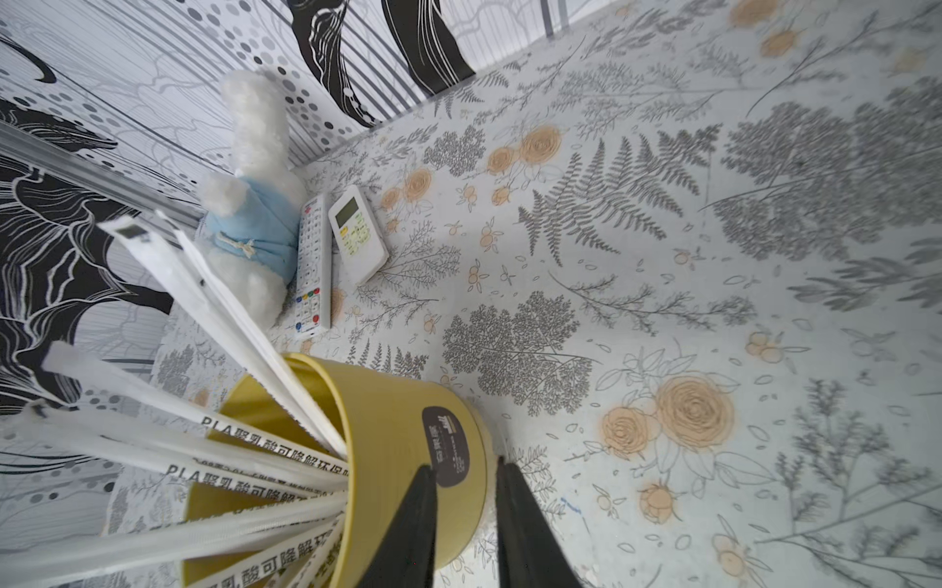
From the viewpoint of this photo, the yellow cup is 153 millimeters away.
To reach the yellow cup, the hand has to go left.
To face the soft toy head-on, the hand should translate 241 millimeters to the left and 8 millimeters up.
The forward distance from the fingertips along the approach axis to the soft toy is 307 millimeters.
